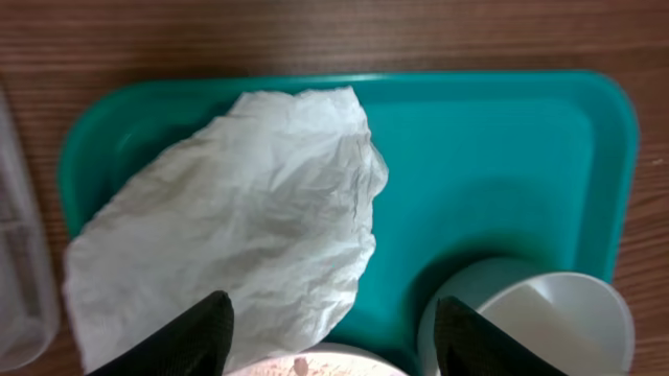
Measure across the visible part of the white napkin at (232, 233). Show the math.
Actual size ≈ 15.1 cm
Edges: (66, 281), (379, 191)
Size in pixels = sqrt((379 - 66)^2 + (281 - 191)^2) = 326 px
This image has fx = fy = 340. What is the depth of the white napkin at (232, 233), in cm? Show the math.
Depth = focal length * actual size / size in pixels = 340 * 15.1 / 326 = 15.7 cm
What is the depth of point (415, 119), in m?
0.183
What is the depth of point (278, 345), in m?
0.180
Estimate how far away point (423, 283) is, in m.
0.209
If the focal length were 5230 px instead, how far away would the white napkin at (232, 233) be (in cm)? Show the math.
Depth = focal length * actual size / size in pixels = 5230 * 15.1 / 326 = 242.2 cm
